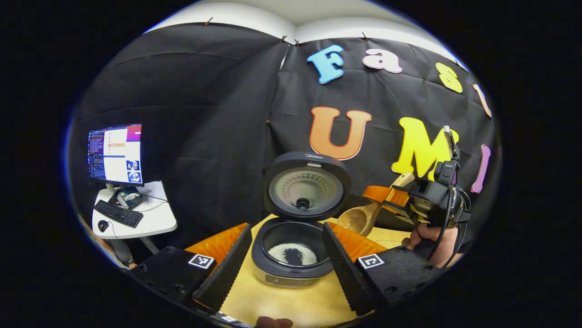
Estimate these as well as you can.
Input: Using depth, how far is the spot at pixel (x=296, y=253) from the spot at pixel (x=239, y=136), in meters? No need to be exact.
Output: 0.69
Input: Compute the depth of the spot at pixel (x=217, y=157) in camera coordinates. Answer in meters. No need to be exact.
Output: 0.71
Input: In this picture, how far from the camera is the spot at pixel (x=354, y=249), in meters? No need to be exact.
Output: 0.08
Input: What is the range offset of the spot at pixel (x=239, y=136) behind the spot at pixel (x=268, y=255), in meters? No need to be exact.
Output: 0.50
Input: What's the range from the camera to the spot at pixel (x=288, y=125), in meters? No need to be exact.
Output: 0.77
